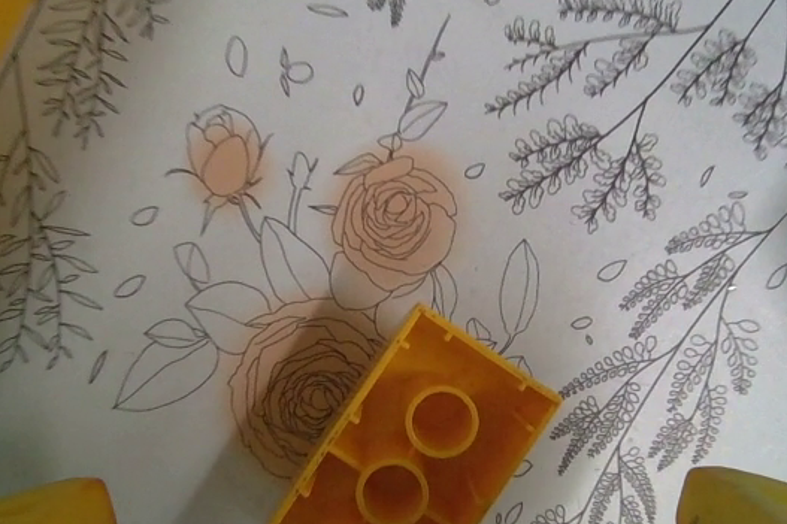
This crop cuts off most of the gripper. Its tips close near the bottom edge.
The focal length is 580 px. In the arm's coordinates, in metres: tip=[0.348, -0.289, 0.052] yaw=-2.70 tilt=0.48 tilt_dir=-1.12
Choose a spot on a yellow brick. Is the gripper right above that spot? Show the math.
Yellow brick: at (396, 491)
Going straight down, the gripper lands at: (395, 479)
Error right in the picture ≈ 0.001 m
Error up in the picture ≈ -0.004 m
Picture right, in the arm's axes = (cos(yaw), sin(yaw)) = (cos(-2.70), sin(-2.70)) = (-0.904, -0.427)
Picture up, in the arm's axes = (-sin(yaw), cos(yaw)) = (0.427, -0.904)
Move = error right × picture right + error up × picture up = 0.001 × (-0.904, -0.427) + (-0.004) × (0.427, -0.904) = (-0.003, 0.003) m
New position = tip + move = (0.348, -0.289) + (-0.003, 0.003) = (0.345, -0.286) m
Distance to move = √((-0.003)² + 0.003²) = 0.004 m
Lined up (within 0.02 m)? 0.004 < 0.02, so yes
